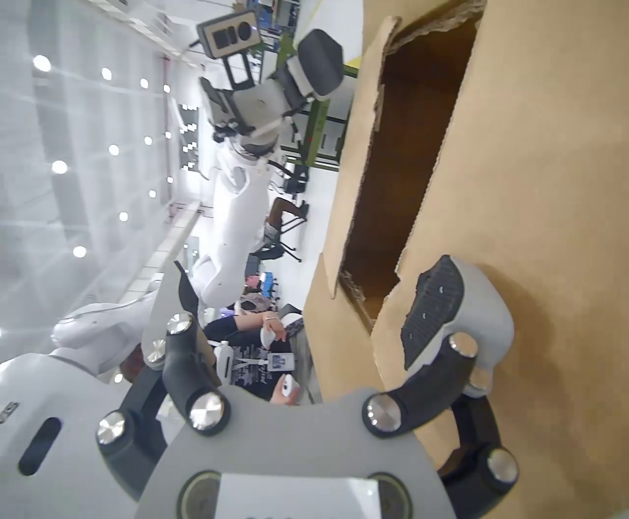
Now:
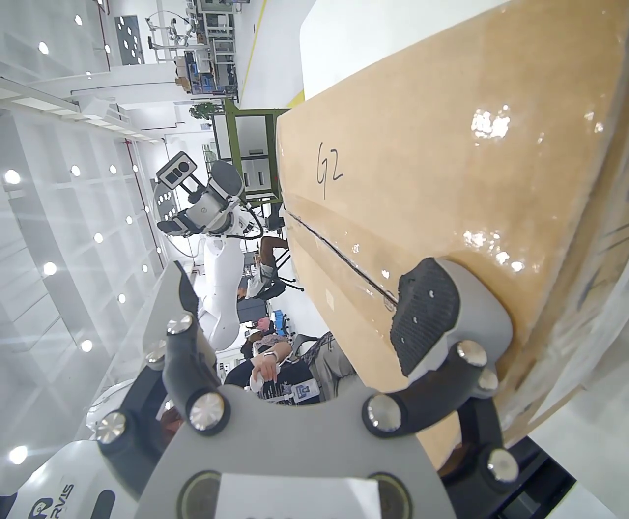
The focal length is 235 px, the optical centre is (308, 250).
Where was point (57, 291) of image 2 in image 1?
[62, 191]
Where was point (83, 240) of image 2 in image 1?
[98, 148]
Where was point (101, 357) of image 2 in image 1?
[91, 266]
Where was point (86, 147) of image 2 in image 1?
[123, 52]
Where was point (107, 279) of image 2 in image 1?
[113, 194]
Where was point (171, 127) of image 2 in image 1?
hidden
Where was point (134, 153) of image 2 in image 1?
[170, 72]
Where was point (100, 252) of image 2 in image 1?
[111, 164]
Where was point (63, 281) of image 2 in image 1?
[70, 183]
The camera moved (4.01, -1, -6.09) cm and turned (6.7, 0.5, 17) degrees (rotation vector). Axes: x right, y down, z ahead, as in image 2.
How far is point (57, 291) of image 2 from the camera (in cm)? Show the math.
Match in image 1: (62, 191)
Lens distortion: too large to triangulate
Depth by eye ≈ 377.2 cm
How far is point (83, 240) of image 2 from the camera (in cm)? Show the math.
Match in image 1: (98, 148)
Lens distortion: too large to triangulate
Depth by eye ≈ 435.5 cm
